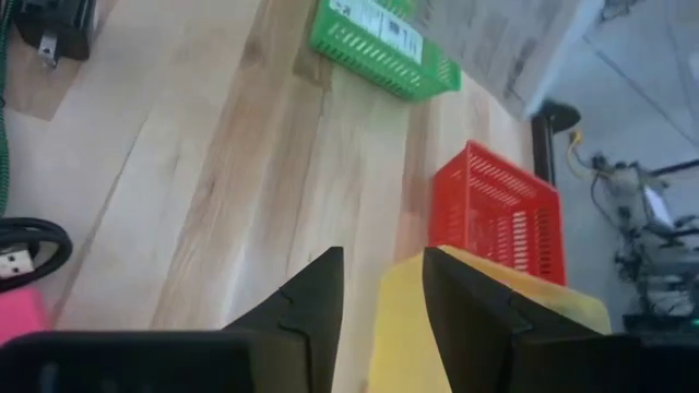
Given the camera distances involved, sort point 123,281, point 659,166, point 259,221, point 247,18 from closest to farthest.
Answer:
1. point 123,281
2. point 259,221
3. point 247,18
4. point 659,166

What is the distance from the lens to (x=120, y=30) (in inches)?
9.55

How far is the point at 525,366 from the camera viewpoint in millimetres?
55

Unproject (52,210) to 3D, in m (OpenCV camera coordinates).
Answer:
(-0.169, 0.006, 0.199)

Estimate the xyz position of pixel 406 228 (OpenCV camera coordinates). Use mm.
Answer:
(53, 28, 336)

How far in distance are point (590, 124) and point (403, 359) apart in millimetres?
3167

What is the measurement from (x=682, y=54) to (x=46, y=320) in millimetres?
5874

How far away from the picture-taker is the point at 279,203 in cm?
27.3

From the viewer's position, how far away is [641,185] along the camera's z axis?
9.076 ft

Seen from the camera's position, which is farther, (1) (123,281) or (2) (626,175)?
(2) (626,175)

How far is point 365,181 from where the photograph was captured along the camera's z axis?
0.32 meters

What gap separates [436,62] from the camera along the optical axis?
0.37 m

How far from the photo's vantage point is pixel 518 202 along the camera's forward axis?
0.41m

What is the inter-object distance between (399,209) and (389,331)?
0.376 feet

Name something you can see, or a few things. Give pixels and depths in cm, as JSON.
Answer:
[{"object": "green bin", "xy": [381, 44], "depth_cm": 30.2}]

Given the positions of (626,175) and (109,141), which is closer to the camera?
(109,141)

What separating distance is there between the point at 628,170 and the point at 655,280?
0.84 meters

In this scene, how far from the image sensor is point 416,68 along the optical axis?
0.32 meters
